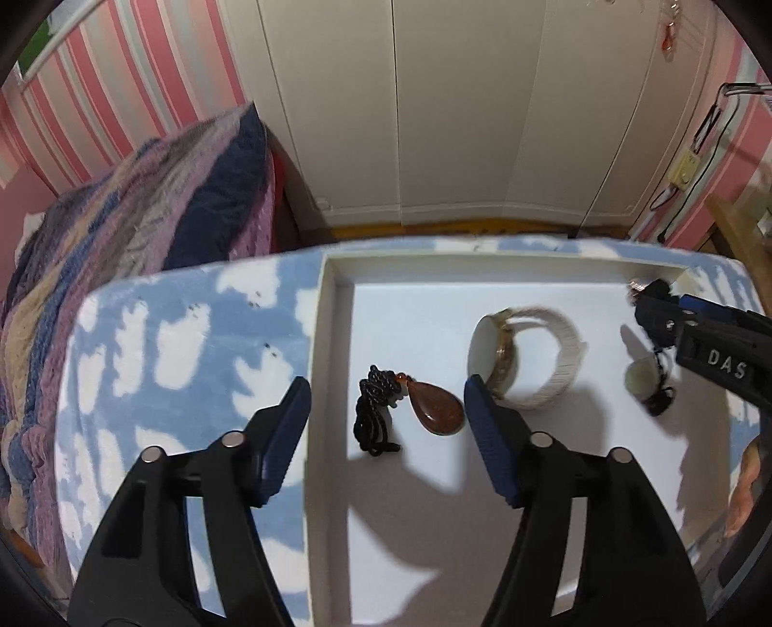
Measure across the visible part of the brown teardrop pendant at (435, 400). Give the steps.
Actual size ~ 2.3 cm
Edge pixels: (414, 412), (450, 392)
Size in the image = sqrt((450 - 414)**2 + (412 - 392)**2) = 41 px
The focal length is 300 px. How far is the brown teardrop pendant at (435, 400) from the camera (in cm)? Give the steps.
Distance from the camera = focal length * actual size / size in the image = 300 * 2.3 / 41 = 16.8 cm
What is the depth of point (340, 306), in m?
0.195
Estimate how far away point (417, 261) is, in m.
0.184
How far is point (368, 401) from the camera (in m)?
0.160
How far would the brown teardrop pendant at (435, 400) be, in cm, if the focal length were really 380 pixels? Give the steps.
Distance from the camera = focal length * actual size / size in the image = 380 * 2.3 / 41 = 21.3 cm
